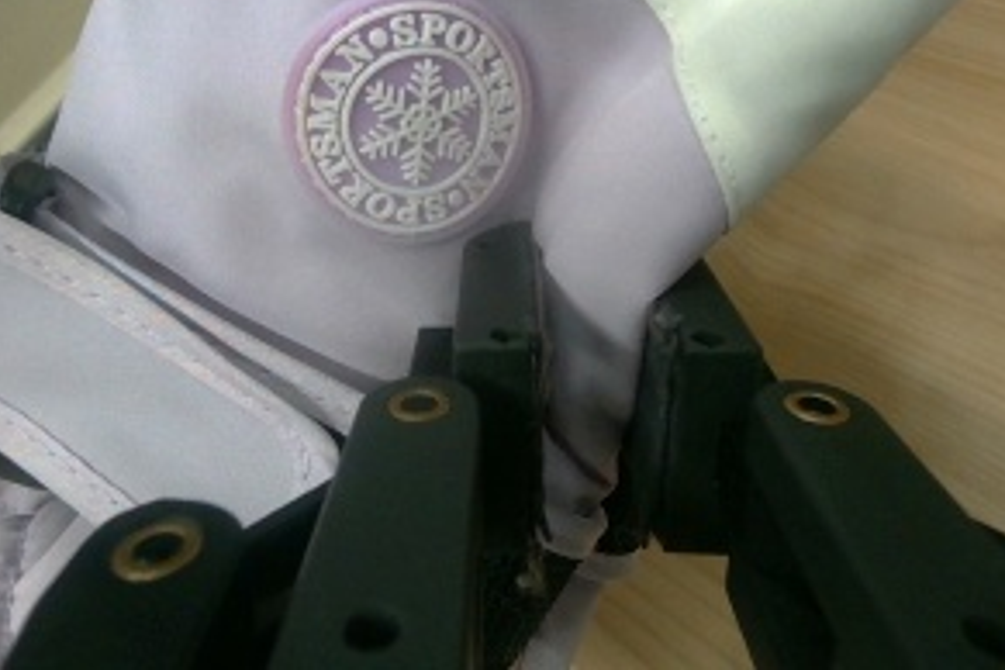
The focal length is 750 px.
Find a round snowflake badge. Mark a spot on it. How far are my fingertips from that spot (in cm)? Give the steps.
Where the fingertips would meet: at (558, 298), depth ≈ 11.2 cm
Round snowflake badge: at (412, 112), depth ≈ 8.6 cm
Ahead = object depth - fingertip depth = 8.6 - 11.2 = -2.6 cm
Right of the fingertips ≈ -1.9 cm
Down from the fingertips ≈ -2.3 cm
Distance = √(ahead² + right² + down²) = √((-2.6)² + (-1.9)² + (-2.3)²) = 4.0 cm
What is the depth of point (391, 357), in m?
0.10
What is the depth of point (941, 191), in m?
0.21
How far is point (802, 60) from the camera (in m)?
0.08
